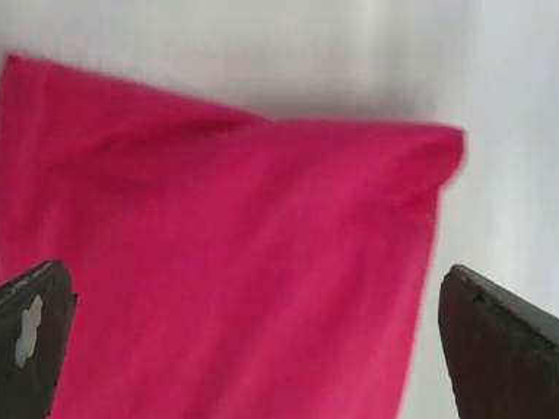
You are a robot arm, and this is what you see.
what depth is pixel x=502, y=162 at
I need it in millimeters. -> That's 406 mm.
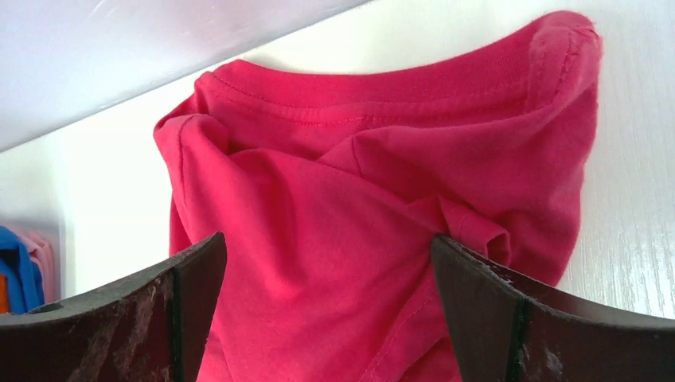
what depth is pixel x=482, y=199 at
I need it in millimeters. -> That's 132 mm.
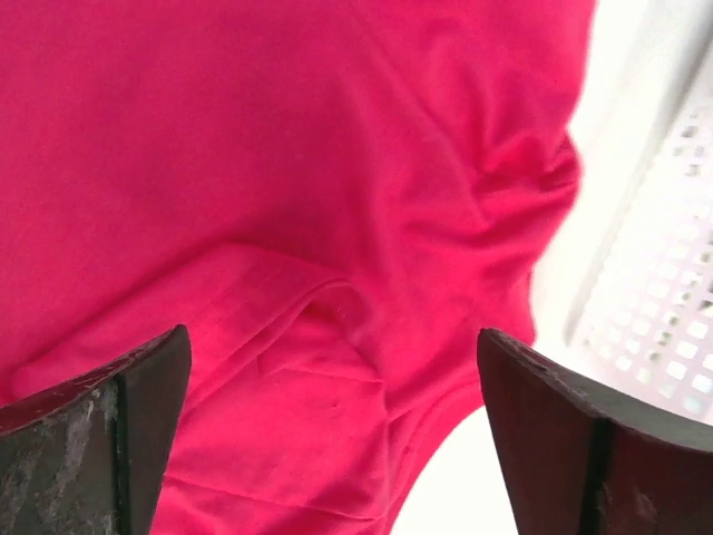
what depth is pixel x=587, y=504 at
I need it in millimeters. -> That's 84 mm.
